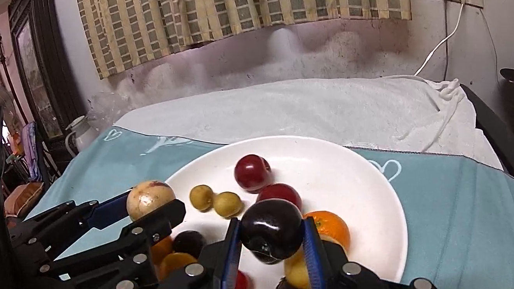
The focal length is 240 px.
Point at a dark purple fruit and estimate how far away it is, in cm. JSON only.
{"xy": [271, 225], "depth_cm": 10.7}
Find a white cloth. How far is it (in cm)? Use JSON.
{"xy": [412, 114], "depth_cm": 31.3}
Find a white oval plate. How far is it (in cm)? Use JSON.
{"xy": [331, 179], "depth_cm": 24.1}
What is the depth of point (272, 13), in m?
0.76
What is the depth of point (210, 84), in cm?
102.2
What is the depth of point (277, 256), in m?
0.11
